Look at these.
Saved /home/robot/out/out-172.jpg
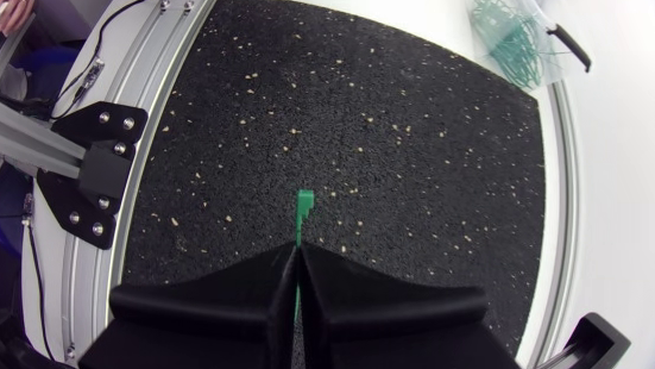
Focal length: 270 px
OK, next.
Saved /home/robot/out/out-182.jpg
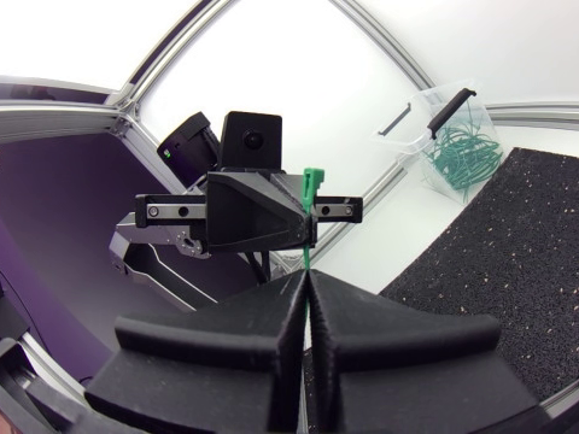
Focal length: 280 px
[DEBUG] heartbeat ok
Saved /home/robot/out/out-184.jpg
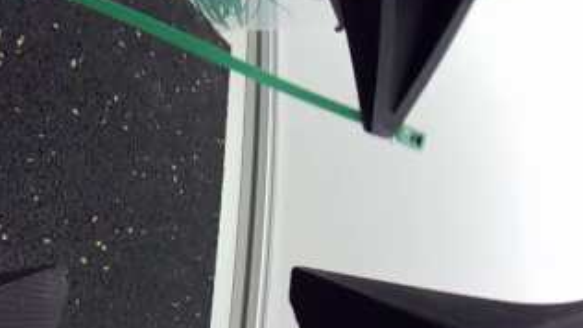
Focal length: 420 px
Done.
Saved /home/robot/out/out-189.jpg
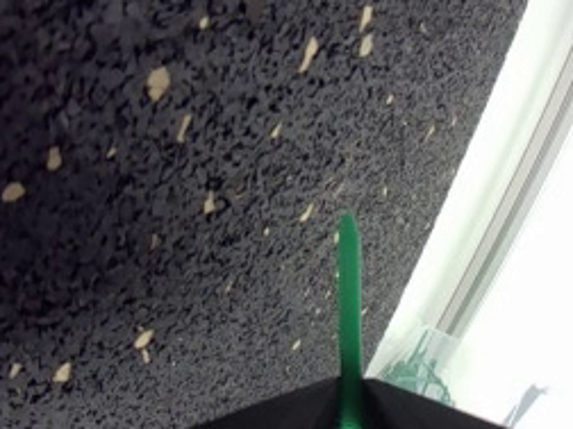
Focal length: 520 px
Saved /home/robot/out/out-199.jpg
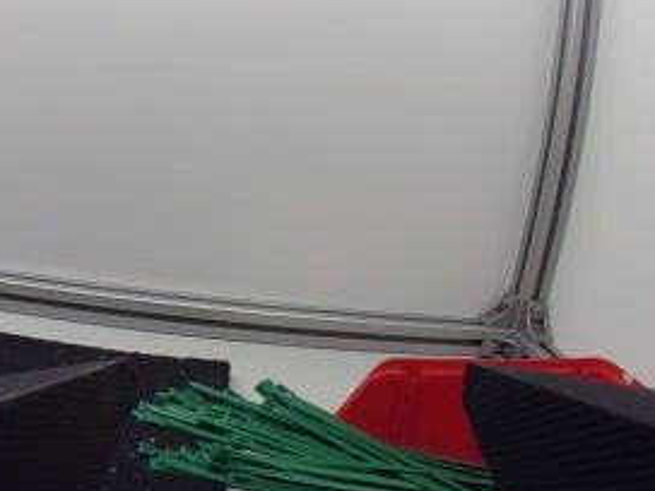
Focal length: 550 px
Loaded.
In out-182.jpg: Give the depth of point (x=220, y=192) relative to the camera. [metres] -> 0.160
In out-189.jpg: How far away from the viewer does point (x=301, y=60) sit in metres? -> 0.104
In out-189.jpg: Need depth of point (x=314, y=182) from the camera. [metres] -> 0.138
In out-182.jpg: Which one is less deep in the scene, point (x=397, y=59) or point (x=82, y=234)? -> point (x=397, y=59)
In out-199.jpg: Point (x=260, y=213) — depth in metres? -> 0.633
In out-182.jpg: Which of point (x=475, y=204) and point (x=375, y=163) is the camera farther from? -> point (x=375, y=163)
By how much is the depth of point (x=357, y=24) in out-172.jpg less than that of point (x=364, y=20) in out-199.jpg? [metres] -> 0.255
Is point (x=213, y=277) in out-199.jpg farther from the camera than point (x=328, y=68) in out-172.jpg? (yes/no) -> Yes.
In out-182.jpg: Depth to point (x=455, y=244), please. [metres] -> 0.385
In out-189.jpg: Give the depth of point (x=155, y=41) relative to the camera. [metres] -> 0.072
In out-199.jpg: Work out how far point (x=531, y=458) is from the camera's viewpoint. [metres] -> 0.079
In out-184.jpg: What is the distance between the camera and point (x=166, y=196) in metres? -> 0.373
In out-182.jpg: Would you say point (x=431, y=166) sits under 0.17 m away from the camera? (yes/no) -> No.
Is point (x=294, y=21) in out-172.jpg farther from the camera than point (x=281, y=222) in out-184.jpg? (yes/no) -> No.
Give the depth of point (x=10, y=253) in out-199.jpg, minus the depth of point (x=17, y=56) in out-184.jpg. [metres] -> 0.385
